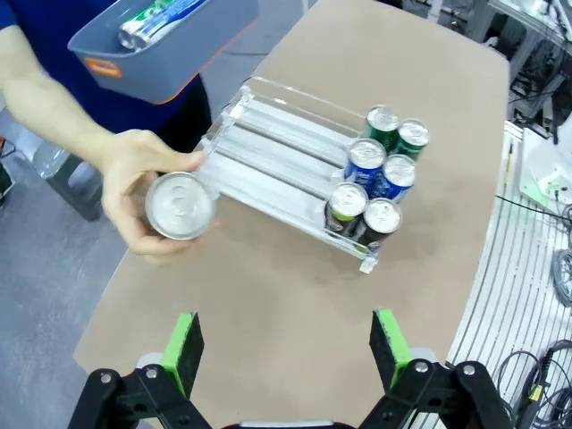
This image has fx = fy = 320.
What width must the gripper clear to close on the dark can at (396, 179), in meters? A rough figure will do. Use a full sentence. The dark can at (396, 179) is roughly 0.05 m across.
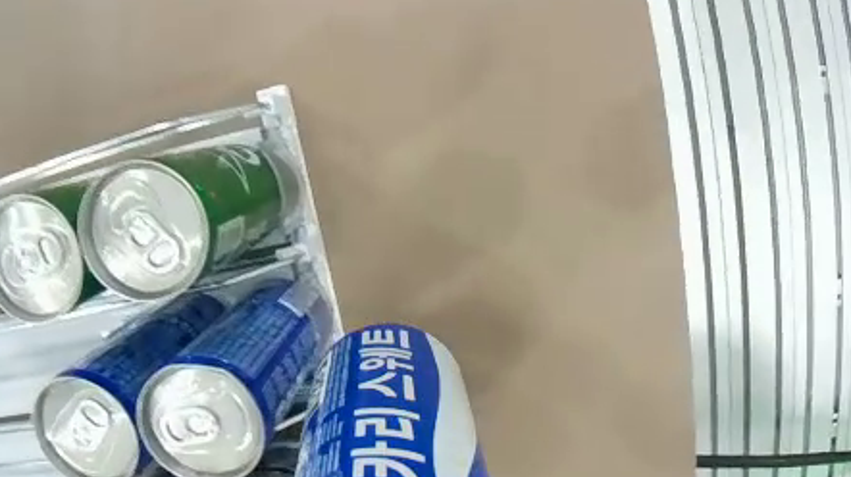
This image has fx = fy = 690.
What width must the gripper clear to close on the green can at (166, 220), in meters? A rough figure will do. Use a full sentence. The green can at (166, 220) is roughly 0.04 m across.
